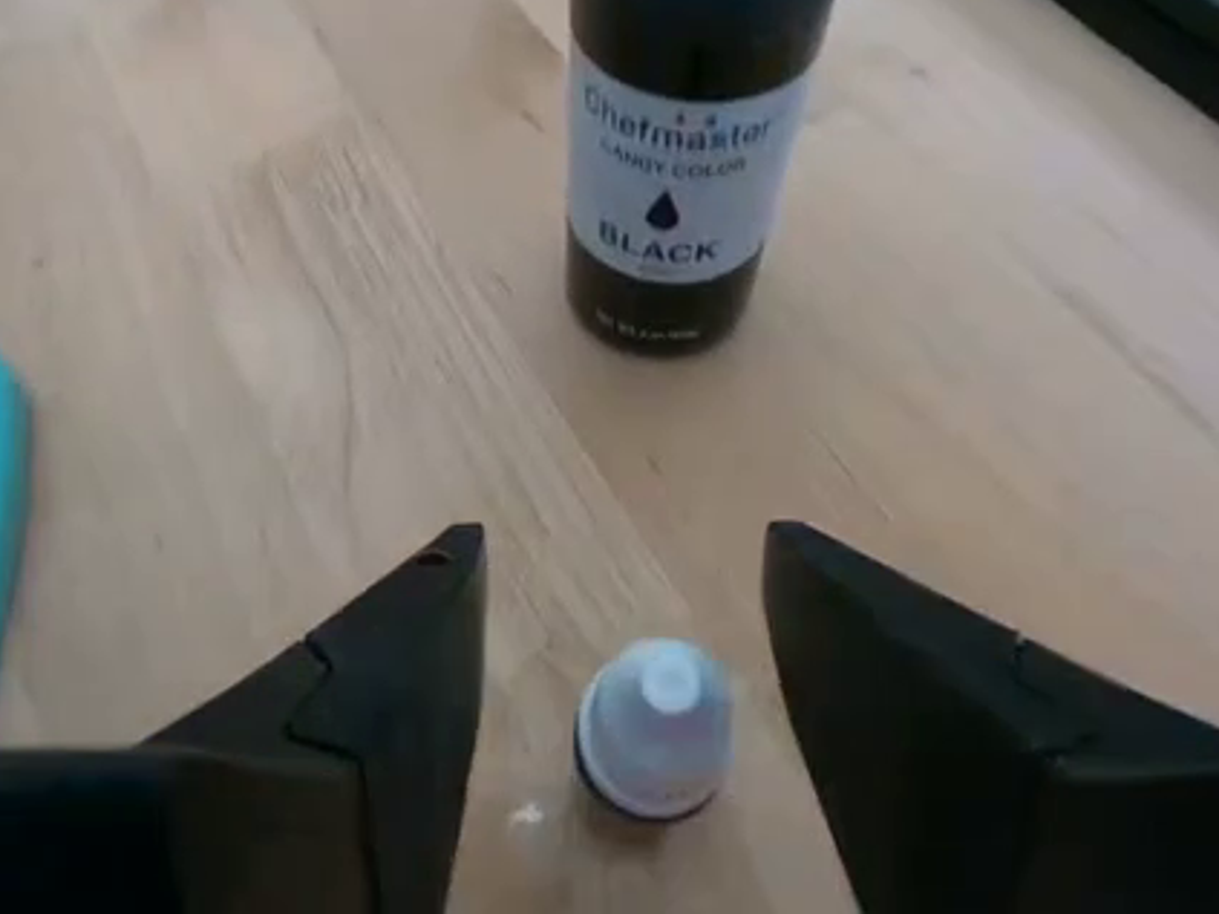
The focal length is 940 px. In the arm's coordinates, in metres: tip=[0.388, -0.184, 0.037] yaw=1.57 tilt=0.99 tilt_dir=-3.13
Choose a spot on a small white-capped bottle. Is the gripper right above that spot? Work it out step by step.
Small white-capped bottle: pixel (649, 725)
Going straight down, the gripper lands at: (611, 670)
Error right in the picture ≈ 0.001 m
Error up in the picture ≈ -0.021 m
Picture right, in the arm's axes = (cos(yaw), sin(yaw)) = (cos(1.57), sin(1.57)) = (0.001, 1.000)
Picture up, in the arm's axes = (-sin(yaw), cos(yaw)) = (-1.000, 0.001)
Move = error right × picture right + error up × picture up = 0.001 × (0.001, 1.000) + (-0.021) × (-1.000, 0.001) = (0.021, 0.001) m
Goal = tip + move = (0.388, -0.184) + (0.021, 0.001) = (0.409, -0.183) m
Length of the move = √(0.021² + 0.001²) = 0.021 m
Lined up (within 0.02 m)? 0.021 ≥ 0.02, so no
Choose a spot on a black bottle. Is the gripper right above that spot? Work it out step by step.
Black bottle: pixel (701, 90)
Going straight down, the gripper lands at: (611, 670)
Error right in the picture ≈ 0.011 m
Error up in the picture ≈ 0.050 m
Picture right, in the arm's axes = (cos(yaw), sin(yaw)) = (cos(1.57), sin(1.57)) = (0.001, 1.000)
Picture up, in the arm's axes = (-sin(yaw), cos(yaw)) = (-1.000, 0.001)
Move = error right × picture right + error up × picture up = 0.011 × (0.001, 1.000) + 0.050 × (-1.000, 0.001) = (-0.050, 0.011) m
Goal = tip + move = (0.388, -0.184) + (-0.050, 0.011) = (0.338, -0.173) m
Length of the move = √((-0.050)² + 0.011²) = 0.051 m
Lined up (within 0.02 m)? 0.051 ≥ 0.02, so no
